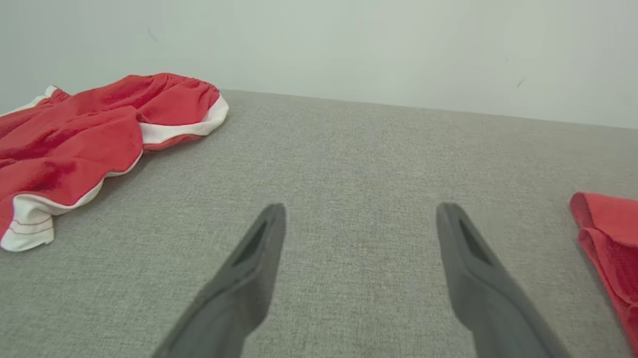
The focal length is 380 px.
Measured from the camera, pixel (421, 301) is twenty centimetres away.
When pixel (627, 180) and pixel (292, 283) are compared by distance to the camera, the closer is pixel (292, 283).
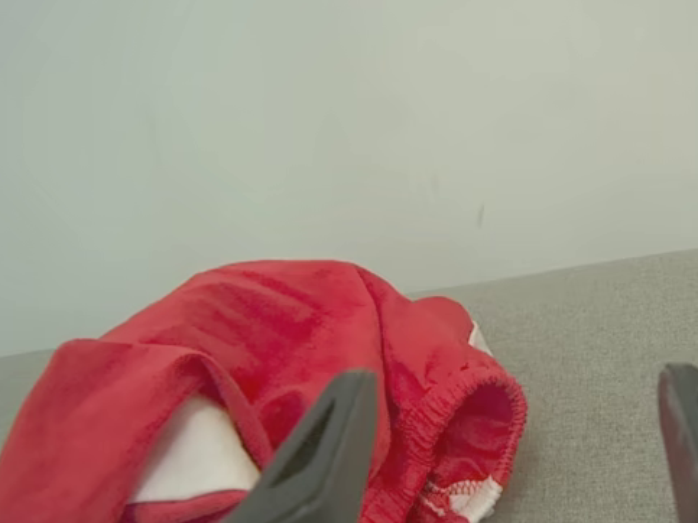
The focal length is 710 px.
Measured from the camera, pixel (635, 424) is twenty-seven centimetres away.
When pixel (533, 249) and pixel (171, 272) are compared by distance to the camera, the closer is pixel (533, 249).
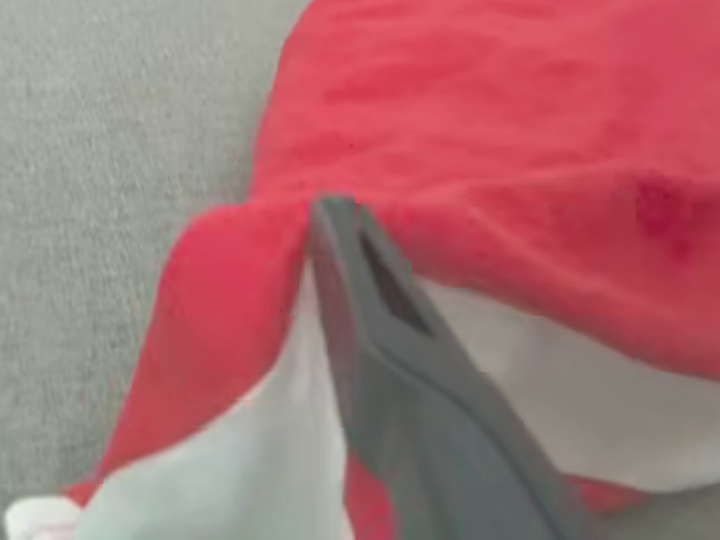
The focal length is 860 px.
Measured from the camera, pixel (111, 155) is twenty-five centimetres away.
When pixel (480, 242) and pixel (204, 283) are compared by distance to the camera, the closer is pixel (204, 283).
